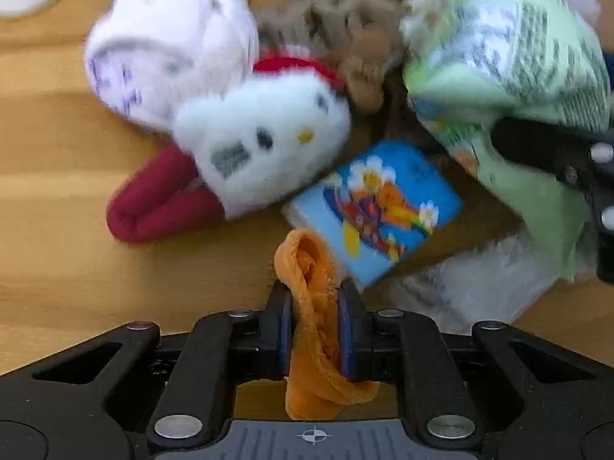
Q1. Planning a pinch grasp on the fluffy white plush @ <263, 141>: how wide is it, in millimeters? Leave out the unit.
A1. 62

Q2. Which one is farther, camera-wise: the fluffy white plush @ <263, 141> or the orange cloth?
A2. fluffy white plush

